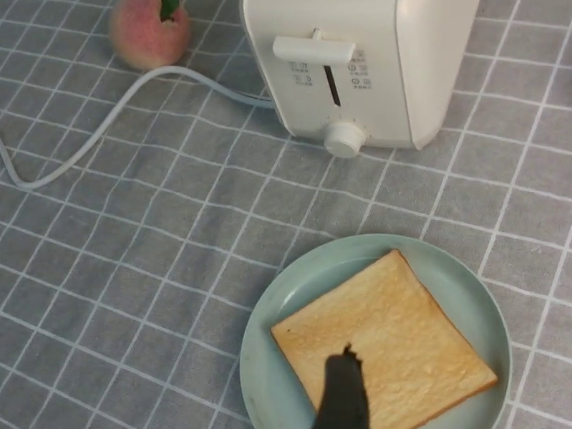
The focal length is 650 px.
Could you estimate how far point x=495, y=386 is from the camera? About 16.7 in
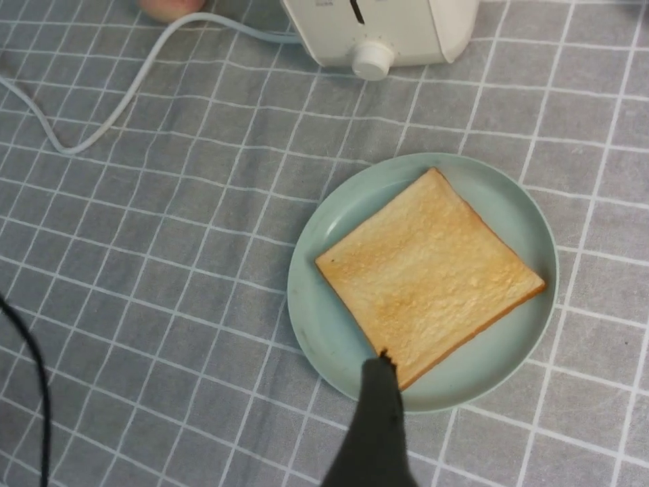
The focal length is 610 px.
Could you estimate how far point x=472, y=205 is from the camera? About 17.3 in
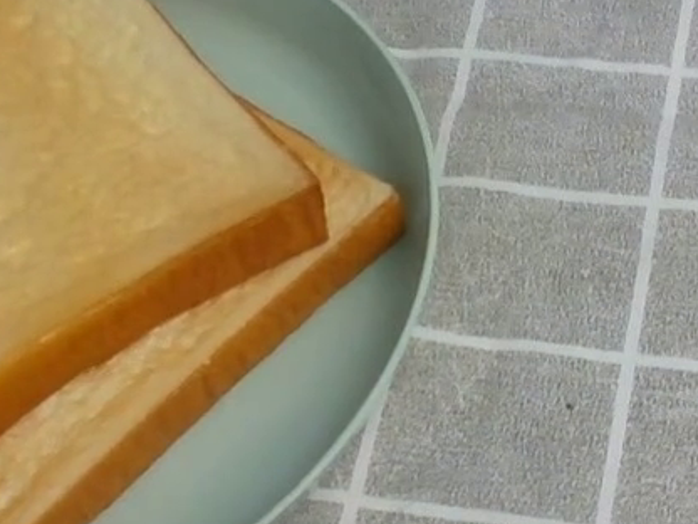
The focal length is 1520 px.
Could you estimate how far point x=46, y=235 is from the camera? About 11.3 in
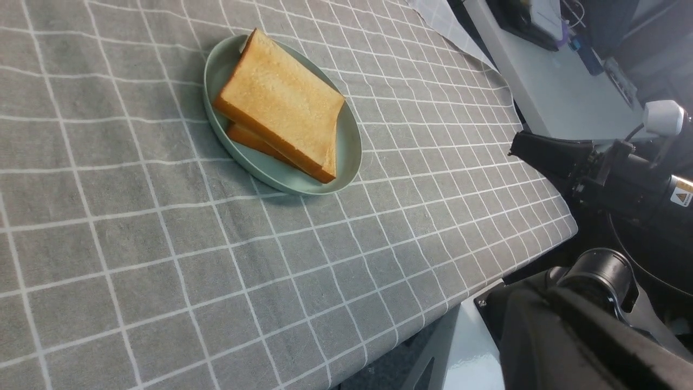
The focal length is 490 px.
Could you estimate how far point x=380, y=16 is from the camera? About 32.0 in
